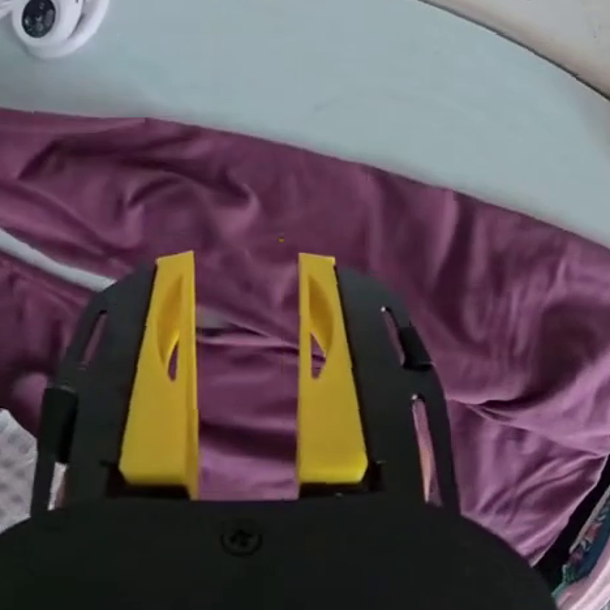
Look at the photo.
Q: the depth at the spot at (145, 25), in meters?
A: approximately 0.303 m
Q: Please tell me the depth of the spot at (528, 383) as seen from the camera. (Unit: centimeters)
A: approximately 35.3 cm
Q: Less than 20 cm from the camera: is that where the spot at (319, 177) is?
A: no
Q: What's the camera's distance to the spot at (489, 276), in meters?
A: approximately 0.350 m
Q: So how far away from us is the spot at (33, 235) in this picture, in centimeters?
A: approximately 33.0 cm
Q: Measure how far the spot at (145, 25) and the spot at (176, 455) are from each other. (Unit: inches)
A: approximately 17.4 in
